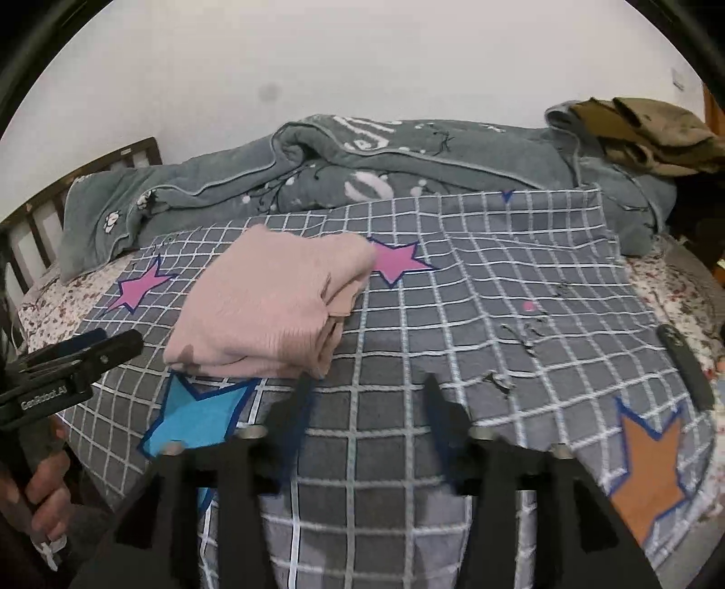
From the viewpoint of this photo, the point at (x=559, y=190) is 42.5 cm away.
Relative to the camera, the point at (x=183, y=294) sits at a depth of 37.4 cm.
The range from the camera to the point at (x=512, y=213) is 43.5 cm.
The range from the camera to the point at (x=502, y=465) is 6.0 cm.
